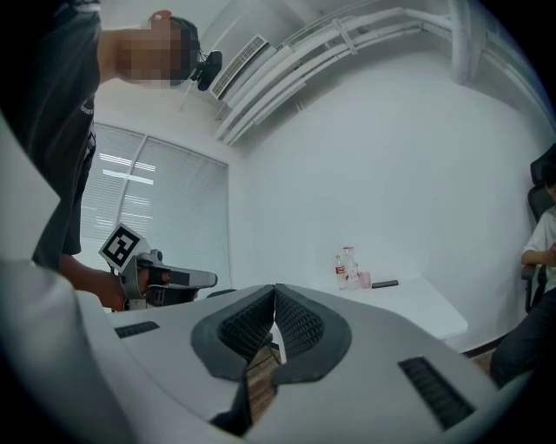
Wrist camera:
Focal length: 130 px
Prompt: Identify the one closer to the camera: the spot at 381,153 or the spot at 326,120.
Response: the spot at 381,153

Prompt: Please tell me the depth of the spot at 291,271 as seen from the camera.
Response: 1.15 metres

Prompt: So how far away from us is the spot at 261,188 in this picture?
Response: 1.61 metres

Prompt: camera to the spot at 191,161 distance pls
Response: 1.43 metres

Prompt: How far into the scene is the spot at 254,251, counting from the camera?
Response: 1.53 metres

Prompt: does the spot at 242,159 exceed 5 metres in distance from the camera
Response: no

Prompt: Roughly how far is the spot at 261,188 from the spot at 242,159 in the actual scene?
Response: 0.80 metres

